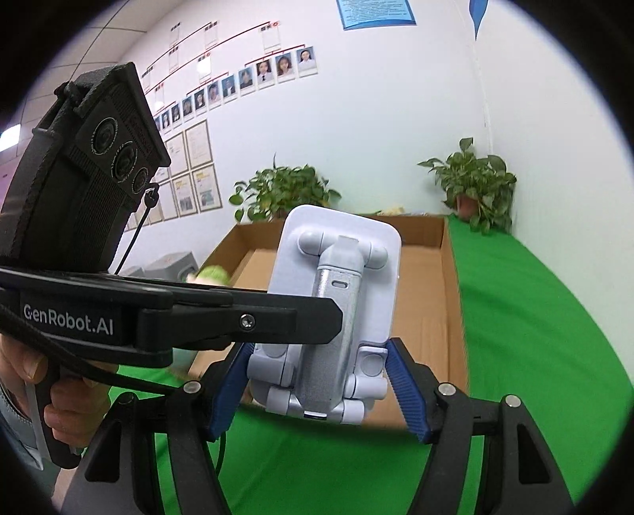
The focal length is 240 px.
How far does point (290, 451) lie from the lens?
231 millimetres

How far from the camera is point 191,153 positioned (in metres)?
1.414

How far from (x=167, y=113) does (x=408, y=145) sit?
1754 millimetres

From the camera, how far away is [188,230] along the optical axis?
5.683ft

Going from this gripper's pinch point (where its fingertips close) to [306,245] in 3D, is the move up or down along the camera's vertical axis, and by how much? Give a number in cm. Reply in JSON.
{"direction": "up", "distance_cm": 5.1}

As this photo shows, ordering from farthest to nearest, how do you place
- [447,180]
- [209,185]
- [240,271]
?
[209,185] > [447,180] > [240,271]

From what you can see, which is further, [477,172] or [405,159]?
[405,159]

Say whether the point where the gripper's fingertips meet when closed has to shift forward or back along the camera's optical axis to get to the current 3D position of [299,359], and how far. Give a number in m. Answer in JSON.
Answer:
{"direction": "back", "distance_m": 0.026}

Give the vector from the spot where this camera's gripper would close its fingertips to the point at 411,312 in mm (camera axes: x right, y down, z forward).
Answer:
(142, 22, 221)

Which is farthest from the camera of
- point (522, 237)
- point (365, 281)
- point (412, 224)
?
point (522, 237)

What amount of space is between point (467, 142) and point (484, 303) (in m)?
0.892

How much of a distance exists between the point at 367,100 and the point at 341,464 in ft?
4.312

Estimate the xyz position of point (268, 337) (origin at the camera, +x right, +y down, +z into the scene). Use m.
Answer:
(-0.017, 0.022, 0.081)

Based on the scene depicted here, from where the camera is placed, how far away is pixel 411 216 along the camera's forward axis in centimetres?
40.9

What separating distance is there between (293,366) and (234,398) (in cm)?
3.1

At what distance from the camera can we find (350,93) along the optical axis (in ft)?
3.141

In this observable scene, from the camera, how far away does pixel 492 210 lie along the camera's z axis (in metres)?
0.739

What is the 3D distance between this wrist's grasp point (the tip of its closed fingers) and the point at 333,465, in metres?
0.197

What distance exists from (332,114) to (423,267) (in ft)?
3.389

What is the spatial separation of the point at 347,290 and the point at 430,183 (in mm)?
1178

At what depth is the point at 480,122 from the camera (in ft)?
2.593

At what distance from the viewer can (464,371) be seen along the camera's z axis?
210 millimetres

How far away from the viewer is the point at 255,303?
78 millimetres

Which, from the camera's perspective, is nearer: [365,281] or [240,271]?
[365,281]

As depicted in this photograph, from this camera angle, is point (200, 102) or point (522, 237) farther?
point (200, 102)

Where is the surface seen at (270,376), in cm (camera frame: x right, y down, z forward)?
(-2.1, 4.6, 10.1)

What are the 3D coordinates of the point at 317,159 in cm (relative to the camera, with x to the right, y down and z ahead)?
(0.1, -60.7, 118.9)
